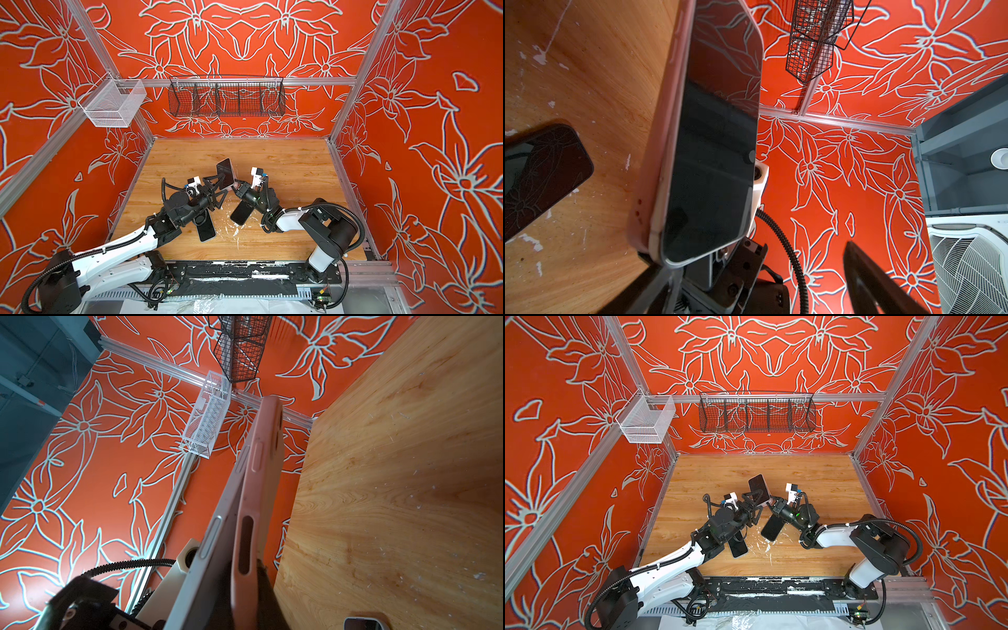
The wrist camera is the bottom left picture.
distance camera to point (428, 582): 19.1 cm.
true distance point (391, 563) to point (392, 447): 17.3 cm.
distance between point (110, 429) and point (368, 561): 86.1 cm.
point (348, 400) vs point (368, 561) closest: Point (368, 561).
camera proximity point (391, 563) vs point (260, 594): Point (260, 594).
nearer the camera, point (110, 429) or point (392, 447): Point (392, 447).
